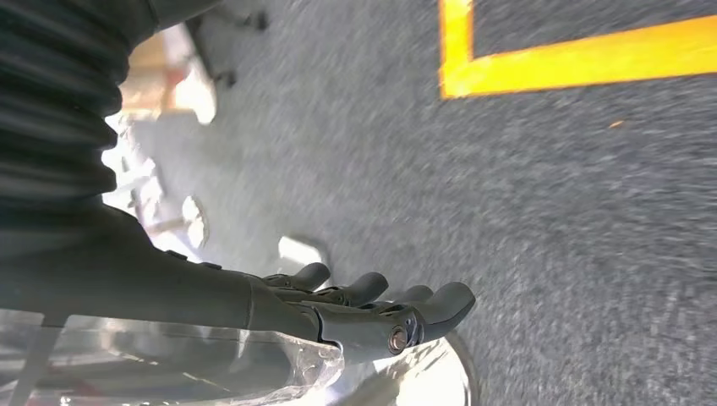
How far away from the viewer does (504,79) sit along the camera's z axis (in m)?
0.58

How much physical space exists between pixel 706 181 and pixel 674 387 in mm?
308

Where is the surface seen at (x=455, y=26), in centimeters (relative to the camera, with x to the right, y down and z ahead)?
(16.8, -31.1, 62.2)

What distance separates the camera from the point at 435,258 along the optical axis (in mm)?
806

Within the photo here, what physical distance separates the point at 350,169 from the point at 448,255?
340mm

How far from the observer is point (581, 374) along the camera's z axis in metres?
0.62

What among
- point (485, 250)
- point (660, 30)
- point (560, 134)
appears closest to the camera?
point (660, 30)

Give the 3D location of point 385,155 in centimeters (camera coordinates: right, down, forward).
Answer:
(6.5, -11.9, 83.4)

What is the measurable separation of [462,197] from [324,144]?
44.6 centimetres

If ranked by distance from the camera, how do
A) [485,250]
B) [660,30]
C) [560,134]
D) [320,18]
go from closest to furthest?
[660,30]
[560,134]
[485,250]
[320,18]

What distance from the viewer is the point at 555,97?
0.54 meters

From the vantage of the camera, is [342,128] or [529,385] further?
[342,128]

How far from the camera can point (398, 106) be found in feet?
2.52

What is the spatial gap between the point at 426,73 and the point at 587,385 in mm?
625

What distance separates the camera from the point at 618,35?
45.9 centimetres

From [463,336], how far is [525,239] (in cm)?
29.3

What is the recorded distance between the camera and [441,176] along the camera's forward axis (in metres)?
0.73

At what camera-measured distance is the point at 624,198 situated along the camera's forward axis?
19.79 inches

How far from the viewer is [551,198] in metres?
0.58

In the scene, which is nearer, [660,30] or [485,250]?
[660,30]

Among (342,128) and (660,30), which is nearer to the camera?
(660,30)

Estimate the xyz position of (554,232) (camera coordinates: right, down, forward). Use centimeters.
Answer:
(32.2, 4.0, 59.2)

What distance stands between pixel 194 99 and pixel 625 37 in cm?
147.2
